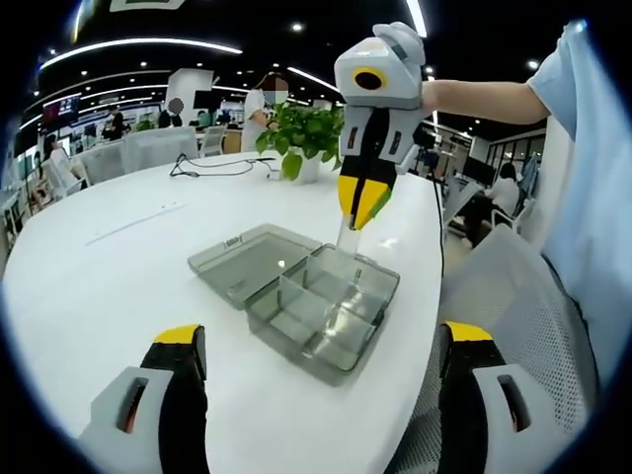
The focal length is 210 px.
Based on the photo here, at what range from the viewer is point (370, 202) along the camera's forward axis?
0.175 meters

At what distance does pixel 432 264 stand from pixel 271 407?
0.384m

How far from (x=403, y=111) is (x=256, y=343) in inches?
10.76

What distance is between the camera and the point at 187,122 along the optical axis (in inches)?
146.07

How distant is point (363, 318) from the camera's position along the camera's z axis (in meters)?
0.241

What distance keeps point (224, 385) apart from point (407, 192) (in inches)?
39.83

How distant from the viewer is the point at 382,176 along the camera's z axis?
0.560 feet

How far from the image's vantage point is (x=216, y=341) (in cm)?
17.7

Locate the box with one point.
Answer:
[307, 348]

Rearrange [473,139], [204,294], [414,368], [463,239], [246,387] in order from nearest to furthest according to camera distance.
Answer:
1. [246,387]
2. [414,368]
3. [204,294]
4. [463,239]
5. [473,139]

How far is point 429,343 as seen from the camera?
21.4cm

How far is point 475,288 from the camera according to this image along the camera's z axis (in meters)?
0.253

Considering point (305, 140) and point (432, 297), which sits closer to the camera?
point (432, 297)

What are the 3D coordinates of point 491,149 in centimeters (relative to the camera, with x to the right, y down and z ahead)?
(441.9, -223.9, 371.0)

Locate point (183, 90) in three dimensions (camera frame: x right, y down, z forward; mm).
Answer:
(-3407, -3593, 3334)

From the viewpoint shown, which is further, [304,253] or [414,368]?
[304,253]

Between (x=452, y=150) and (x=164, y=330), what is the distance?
6.077 metres

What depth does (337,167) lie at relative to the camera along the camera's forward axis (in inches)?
27.79
